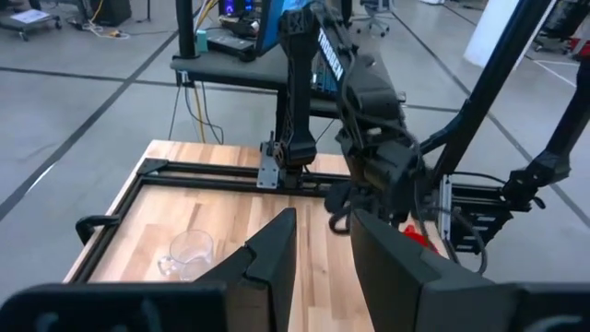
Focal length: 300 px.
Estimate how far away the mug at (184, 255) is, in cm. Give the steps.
Actual size ≈ 8.7 cm
Edges: (168, 255), (212, 255)
Size in pixels = 212 - 168 = 44 px
Distance from the camera = focal length * actual size / size in pixels = 300 * 8.7 / 44 = 59.3 cm
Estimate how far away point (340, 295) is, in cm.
57.7
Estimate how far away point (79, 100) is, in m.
2.457
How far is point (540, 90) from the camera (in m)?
3.591
